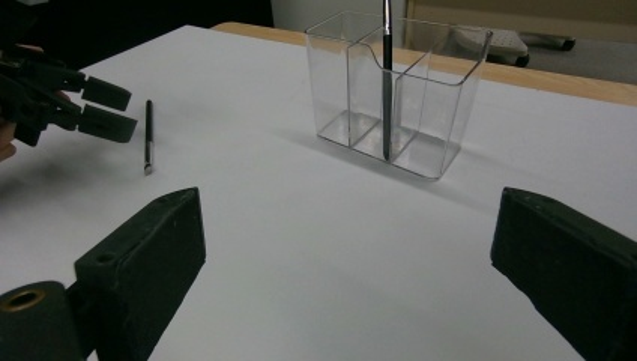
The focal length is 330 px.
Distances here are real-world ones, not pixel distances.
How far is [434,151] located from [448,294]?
0.342 ft

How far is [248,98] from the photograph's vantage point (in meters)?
0.393

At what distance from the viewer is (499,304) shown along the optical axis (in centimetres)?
18.8

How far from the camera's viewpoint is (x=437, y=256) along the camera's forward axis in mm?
214

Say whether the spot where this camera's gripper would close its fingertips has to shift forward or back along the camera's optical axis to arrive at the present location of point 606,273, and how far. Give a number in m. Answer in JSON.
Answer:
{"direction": "back", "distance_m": 0.049}

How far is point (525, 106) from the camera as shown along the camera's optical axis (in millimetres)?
333

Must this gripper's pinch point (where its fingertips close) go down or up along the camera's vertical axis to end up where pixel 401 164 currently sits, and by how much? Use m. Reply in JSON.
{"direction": "up", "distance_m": 0.022}

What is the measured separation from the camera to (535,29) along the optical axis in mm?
1182

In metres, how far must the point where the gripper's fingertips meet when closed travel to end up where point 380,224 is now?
0.133

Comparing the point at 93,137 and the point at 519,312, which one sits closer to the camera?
the point at 519,312

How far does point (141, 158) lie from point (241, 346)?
0.223m

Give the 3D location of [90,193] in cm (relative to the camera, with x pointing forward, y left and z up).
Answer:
(28.9, 20.2, -1.1)

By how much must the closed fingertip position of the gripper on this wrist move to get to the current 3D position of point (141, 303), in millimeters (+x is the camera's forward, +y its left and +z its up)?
(-47, 44, -16)

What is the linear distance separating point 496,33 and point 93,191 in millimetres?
1940

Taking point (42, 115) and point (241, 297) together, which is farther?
point (42, 115)

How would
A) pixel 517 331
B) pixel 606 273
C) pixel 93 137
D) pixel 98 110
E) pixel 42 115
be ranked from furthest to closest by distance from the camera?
1. pixel 93 137
2. pixel 98 110
3. pixel 42 115
4. pixel 517 331
5. pixel 606 273

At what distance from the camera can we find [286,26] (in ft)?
5.722

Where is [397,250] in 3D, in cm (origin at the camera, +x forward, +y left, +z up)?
(22.0, -5.4, -4.7)

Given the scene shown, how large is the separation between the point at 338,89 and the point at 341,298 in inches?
6.41

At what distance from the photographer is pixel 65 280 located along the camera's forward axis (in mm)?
223

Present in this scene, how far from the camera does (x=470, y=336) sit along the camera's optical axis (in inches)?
6.96

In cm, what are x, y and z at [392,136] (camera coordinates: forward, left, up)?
(26.1, -6.1, 3.6)

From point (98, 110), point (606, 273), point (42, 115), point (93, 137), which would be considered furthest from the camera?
point (93, 137)

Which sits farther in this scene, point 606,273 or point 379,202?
point 379,202

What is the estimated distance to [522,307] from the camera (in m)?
0.186

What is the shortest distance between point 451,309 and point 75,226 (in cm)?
28.5

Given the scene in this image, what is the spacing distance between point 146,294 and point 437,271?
0.182m
